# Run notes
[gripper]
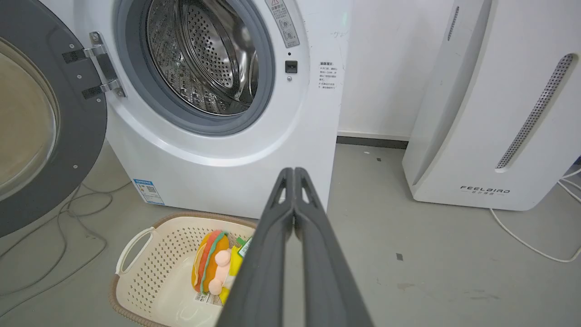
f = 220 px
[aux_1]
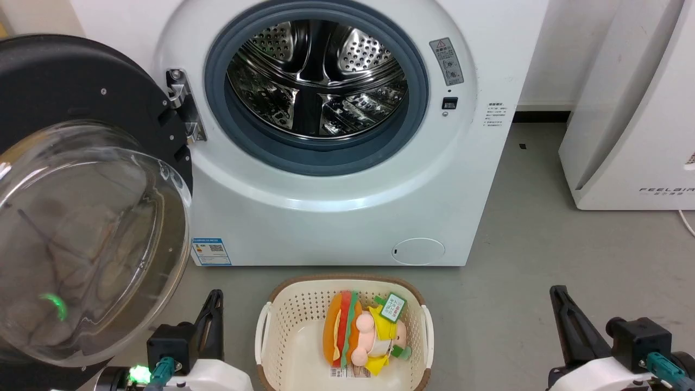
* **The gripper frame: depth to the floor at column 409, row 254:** 626 mm
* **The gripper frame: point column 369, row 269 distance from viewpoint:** 596 mm
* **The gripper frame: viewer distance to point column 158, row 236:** 540 mm
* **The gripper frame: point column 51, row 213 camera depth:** 781 mm
